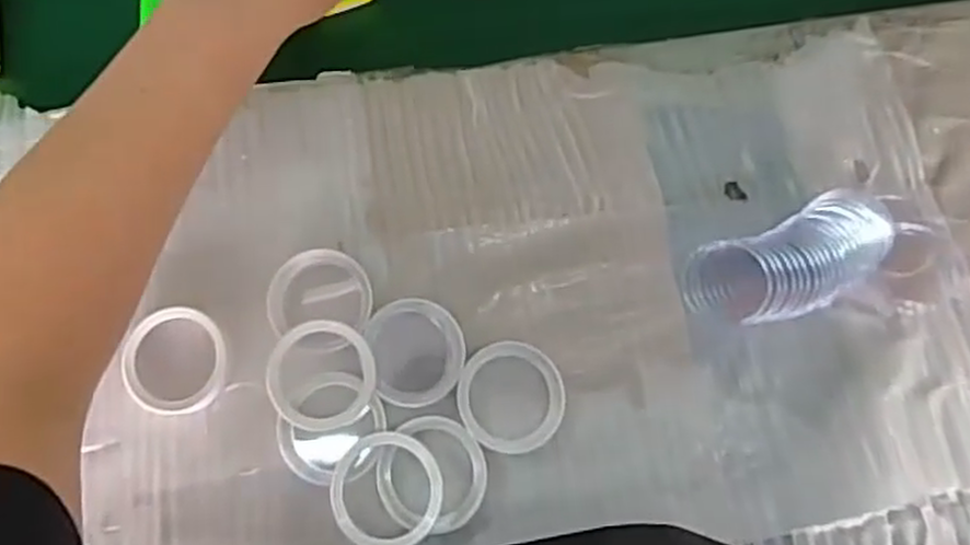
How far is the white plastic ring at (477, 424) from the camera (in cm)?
41.6
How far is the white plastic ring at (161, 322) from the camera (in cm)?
41.8
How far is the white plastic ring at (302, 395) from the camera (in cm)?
40.0
